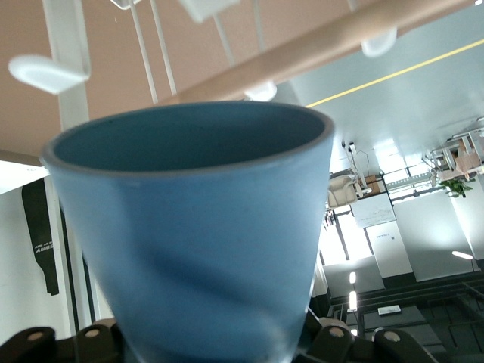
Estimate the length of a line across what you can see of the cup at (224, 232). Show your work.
True size: about 6.6 cm
Edges: (76, 232), (319, 232)
Size in pixels = 319 - 76 = 243 px
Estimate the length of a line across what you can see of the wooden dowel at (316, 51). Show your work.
True size: about 1.6 cm
Edges: (308, 31), (321, 65)
Size in pixels = sqrt((321 - 308)^2 + (65 - 31)^2) = 36 px
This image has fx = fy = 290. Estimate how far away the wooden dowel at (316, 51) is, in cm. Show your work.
Distance from the camera = focal length * true size / size in pixels = 290 * 1.6 / 36 = 12.9 cm
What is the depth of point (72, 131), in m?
0.09
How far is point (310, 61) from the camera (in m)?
0.13
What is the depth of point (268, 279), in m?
0.08
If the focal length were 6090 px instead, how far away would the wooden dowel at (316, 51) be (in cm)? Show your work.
Distance from the camera = focal length * true size / size in pixels = 6090 * 1.6 / 36 = 270.7 cm
